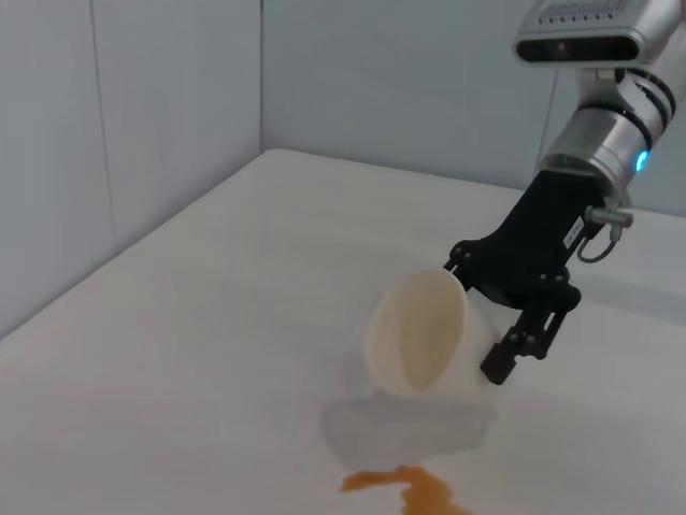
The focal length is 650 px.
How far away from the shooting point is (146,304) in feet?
1.826

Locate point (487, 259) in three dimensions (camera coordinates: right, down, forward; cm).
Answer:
(8.9, 0.1, 40.4)

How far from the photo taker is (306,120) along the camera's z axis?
3.076ft

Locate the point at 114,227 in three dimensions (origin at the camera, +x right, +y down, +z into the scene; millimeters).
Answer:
(-217, -29, 623)

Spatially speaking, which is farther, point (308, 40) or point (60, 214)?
point (308, 40)

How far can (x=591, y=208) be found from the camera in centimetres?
40.9

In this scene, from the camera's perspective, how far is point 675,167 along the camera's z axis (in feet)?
2.778

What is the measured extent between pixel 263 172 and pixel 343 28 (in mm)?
216

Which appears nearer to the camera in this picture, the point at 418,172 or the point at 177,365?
the point at 177,365

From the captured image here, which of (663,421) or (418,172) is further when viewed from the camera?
(418,172)

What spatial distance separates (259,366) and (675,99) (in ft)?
1.115

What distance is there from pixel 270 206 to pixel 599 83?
0.429 m

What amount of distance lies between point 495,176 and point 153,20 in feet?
1.631

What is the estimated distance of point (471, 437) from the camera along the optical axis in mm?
449

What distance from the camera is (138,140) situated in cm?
63.7

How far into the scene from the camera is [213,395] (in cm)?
46.1

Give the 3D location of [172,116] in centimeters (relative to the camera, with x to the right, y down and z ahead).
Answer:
(-18.0, -14.9, 69.3)

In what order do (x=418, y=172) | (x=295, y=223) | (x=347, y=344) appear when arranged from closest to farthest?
1. (x=347, y=344)
2. (x=295, y=223)
3. (x=418, y=172)

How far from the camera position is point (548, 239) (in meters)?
0.397

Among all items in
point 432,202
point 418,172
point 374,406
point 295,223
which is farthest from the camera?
point 418,172

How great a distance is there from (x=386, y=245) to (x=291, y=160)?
28.0 centimetres

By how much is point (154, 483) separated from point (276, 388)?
0.114 m

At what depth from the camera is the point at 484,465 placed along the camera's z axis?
42.7cm
